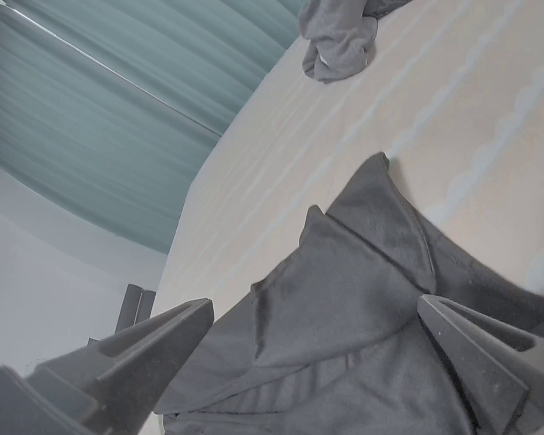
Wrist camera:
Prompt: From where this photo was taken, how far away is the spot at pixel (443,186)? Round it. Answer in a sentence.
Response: I'd say 0.13 m.

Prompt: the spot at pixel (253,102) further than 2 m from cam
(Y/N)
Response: N

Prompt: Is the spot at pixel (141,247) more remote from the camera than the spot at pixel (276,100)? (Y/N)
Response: Y

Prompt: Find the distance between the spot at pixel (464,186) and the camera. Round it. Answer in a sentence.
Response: It's roughly 0.12 m from the lens.

